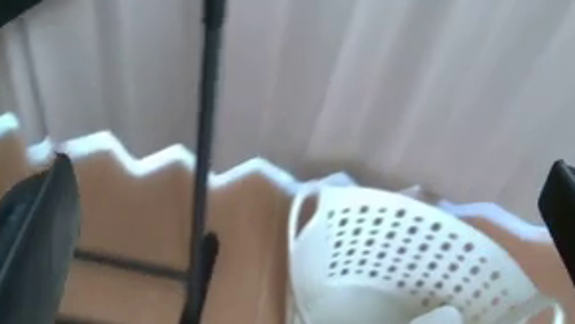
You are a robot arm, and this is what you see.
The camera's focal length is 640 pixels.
depth of point (383, 309)
1.37 m

Would you say point (491, 36) or point (542, 156) is farther from the camera?
point (542, 156)

What is the distance between point (330, 197) and point (460, 144), measured point to point?
0.45 m

I need to know: is point (330, 197) nearer the camera than point (511, 201) is? (yes/no)
yes

Which object, point (522, 57) or point (460, 144), has more distance to the camera?
point (460, 144)

How distant is point (491, 36) from point (383, 309)?
0.60 m

